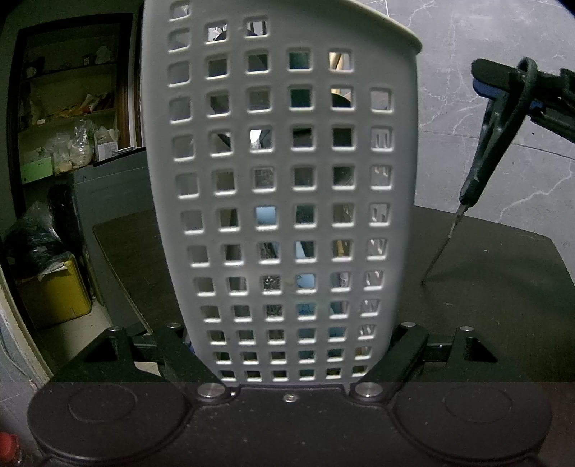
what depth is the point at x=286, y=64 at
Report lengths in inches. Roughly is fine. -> 2 inches
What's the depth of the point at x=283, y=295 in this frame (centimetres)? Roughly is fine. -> 8 centimetres
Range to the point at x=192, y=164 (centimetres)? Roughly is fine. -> 6 centimetres
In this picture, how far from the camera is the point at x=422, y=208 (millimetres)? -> 423 millimetres
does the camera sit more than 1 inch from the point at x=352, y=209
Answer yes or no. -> Yes
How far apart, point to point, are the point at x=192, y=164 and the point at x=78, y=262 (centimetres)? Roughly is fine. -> 168 centimetres
